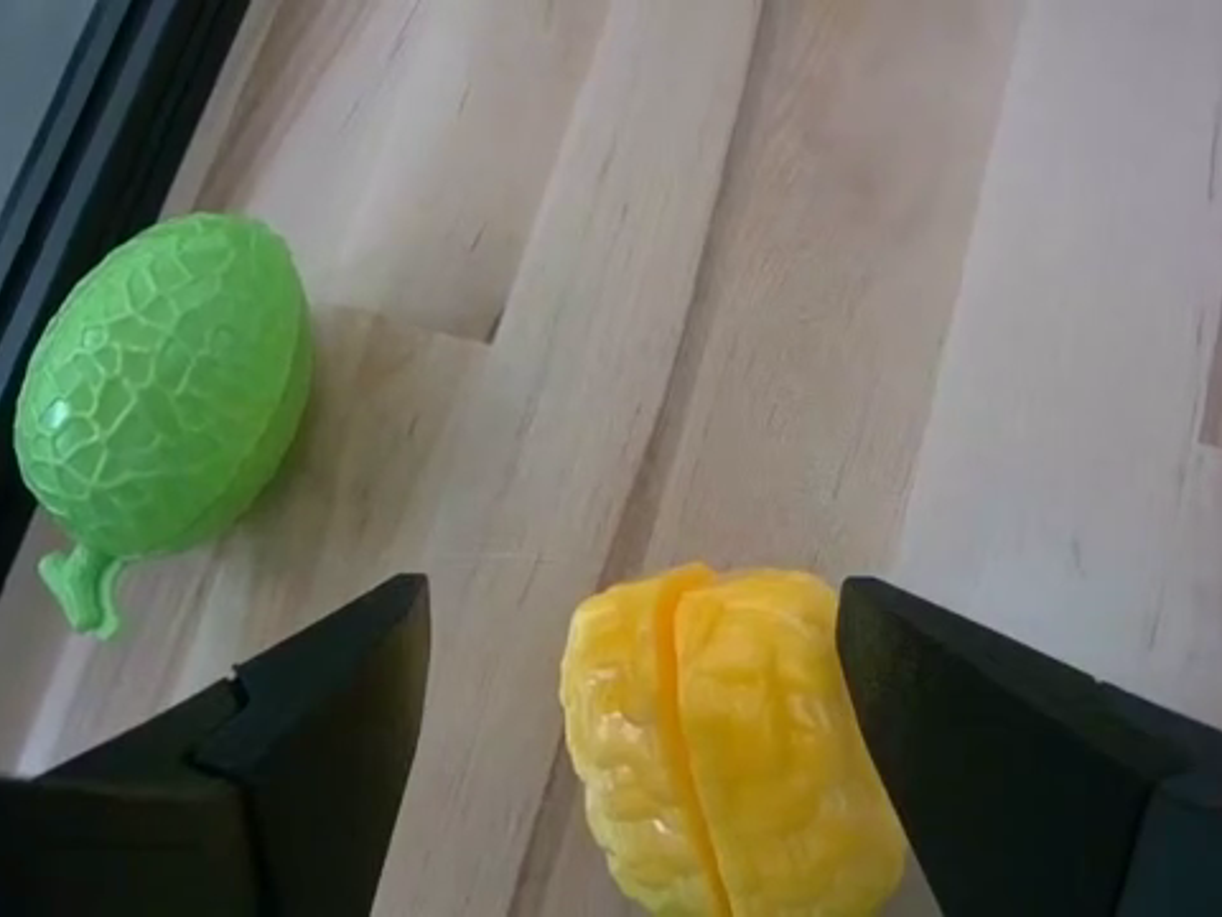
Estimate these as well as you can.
Test: the small green lime-like fruit at x=161, y=398 width greater than 4 in? Answer yes or no.
Answer: no
In this picture, how far from the camera is the yellow fruit at x=744, y=826 in inches?
Answer: about 4.3 in
If I'm looking through this camera, how far away is the small green lime-like fruit at x=161, y=398 in inches?
Answer: about 5.5 in
If you stretched a string from the small green lime-like fruit at x=161, y=398 straight to the yellow fruit at x=744, y=826, how long would it be in inches?
Answer: about 4.5 in
